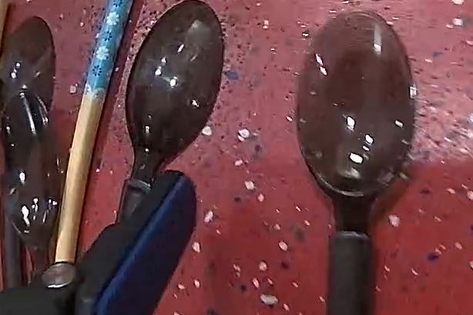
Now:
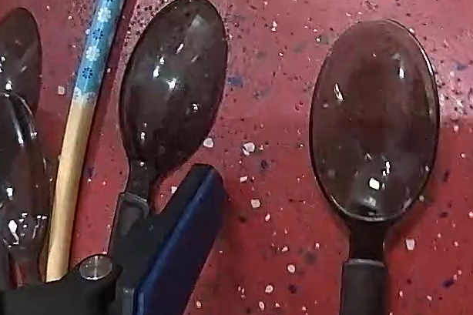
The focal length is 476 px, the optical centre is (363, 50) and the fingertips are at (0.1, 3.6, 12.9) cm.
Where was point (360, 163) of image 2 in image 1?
[343, 142]
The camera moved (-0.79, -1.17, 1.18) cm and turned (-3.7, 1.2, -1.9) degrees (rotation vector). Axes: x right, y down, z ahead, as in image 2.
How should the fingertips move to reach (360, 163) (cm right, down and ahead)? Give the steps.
Same point in image 1: (343, 142)
Lens distortion: small
Corrected for the turn = (343, 142) rotated by (3.7, -1.2, 1.9) degrees = (331, 110)
Shift in y = 110 - 163 = -53 px
Pixels from centre = 110 - 50 = 60 px
Depth = (focal length · move down - pixels from centre · move ahead) / shift = (476 · (-1.17) - 60 · 1.18) / (-53) = (-556.92 - 70.8) / (-53) = -627.72 / (-53) = 11.8 cm
Right of the camera = (x - centre x) · depth / focal length = (360 - 363) · 11.8 / 476 = -0.1 cm
Down from the camera = (y - centre y) · depth / focal length = (163 - 50) · 11.8 / 476 = 2.8 cm
From the fingertips = (right, down, depth) - fingertips = (-0.1, 2.8, 11.8) - (0.1, 3.6, 12.9) = (-0.2, -0.8, -1.1) cm
Between the fingers? maybe
